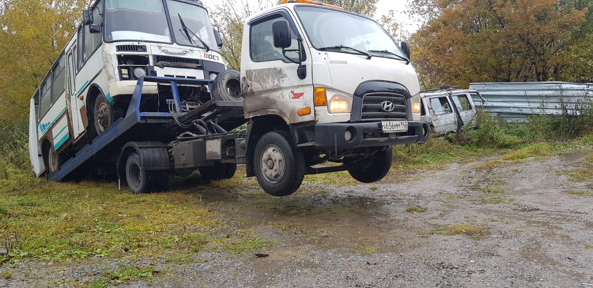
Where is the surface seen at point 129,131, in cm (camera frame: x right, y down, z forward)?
(-286, -21, 791)

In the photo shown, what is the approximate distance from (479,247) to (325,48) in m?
2.78

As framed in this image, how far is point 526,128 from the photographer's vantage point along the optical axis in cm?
1505

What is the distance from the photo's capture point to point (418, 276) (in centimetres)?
326

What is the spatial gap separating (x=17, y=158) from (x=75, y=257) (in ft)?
40.4

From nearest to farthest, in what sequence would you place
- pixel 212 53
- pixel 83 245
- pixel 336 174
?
pixel 83 245
pixel 212 53
pixel 336 174

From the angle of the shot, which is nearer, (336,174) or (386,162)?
(386,162)

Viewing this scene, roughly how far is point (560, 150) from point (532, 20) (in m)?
7.98

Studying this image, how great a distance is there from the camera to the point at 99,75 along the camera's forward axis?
798cm

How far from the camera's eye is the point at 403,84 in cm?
580

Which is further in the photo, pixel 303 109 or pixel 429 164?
pixel 429 164

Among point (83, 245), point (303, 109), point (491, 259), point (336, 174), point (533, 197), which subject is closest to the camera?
point (491, 259)

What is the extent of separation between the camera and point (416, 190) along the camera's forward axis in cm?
771

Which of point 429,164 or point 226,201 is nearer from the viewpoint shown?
point 226,201

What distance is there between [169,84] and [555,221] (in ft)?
19.4

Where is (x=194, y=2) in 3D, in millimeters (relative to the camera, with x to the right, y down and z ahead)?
(-1949, -2720, 8820)

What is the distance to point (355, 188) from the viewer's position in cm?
827

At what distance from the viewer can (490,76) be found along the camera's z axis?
65.4 ft

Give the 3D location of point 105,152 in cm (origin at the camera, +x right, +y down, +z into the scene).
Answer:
(-369, 16, 888)

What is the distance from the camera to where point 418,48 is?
21.5 m

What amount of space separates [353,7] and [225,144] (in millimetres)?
12543

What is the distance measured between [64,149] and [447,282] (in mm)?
9183

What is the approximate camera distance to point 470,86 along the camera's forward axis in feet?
62.3
